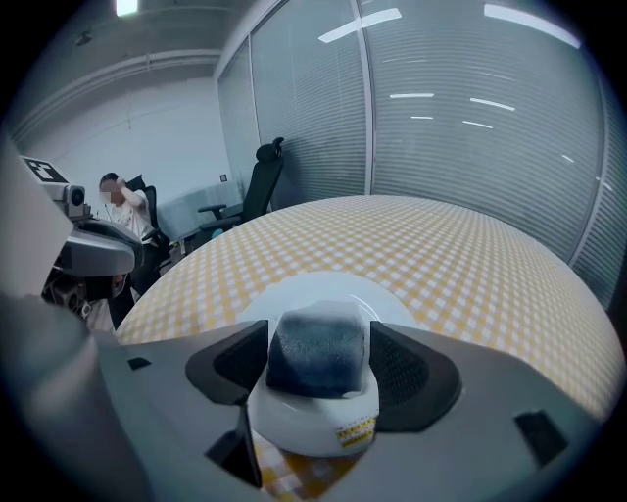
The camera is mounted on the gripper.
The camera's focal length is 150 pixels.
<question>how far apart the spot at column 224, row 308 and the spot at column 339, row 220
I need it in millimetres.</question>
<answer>I get 262 mm.</answer>
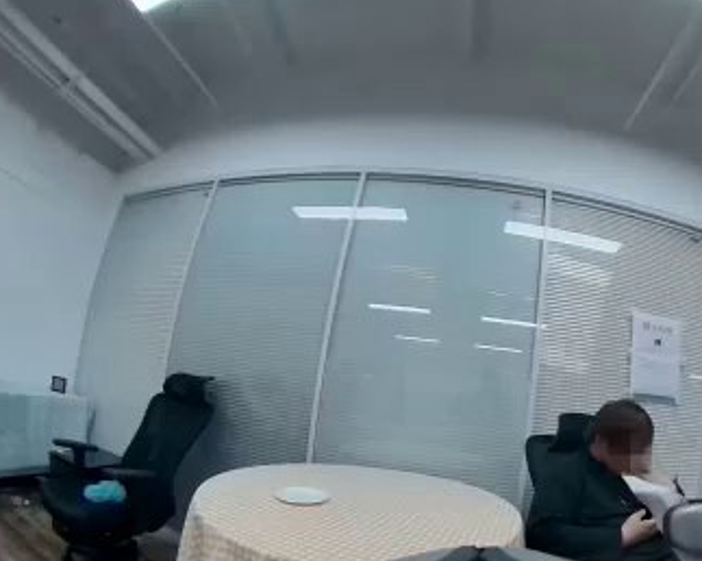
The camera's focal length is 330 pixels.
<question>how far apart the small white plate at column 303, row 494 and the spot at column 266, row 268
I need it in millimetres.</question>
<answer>I get 1428 mm.</answer>
